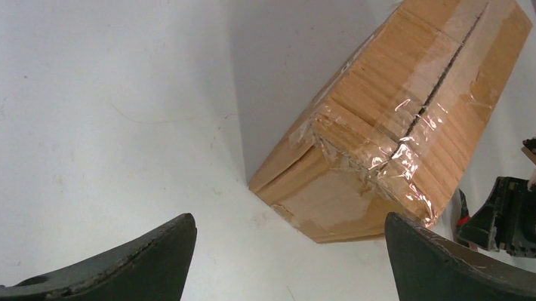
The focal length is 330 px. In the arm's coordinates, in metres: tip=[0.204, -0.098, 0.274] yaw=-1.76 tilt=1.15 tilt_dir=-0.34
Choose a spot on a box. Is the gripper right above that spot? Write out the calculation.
Box: pixel (368, 158)
Spot straight below the gripper: (223, 246)
Error right in the image ≈ 0.085 m
Error up in the image ≈ 0.058 m
Image right, in the arm's axes = (cos(yaw), sin(yaw)) = (cos(-1.76), sin(-1.76)) = (-0.188, -0.982)
Image up, in the arm's axes = (-sin(yaw), cos(yaw)) = (0.982, -0.188)
Move = error right × image right + error up × image up = 0.085 × (-0.188, -0.982) + 0.058 × (0.982, -0.188) = (0.041, -0.094) m
New position = tip + move = (0.204, -0.098) + (0.041, -0.094) = (0.245, -0.192) m
Length of the move = √(0.041² + (-0.094)²) = 0.103 m
Lined up (within 0.02 m)? 0.103 ≥ 0.02, so no
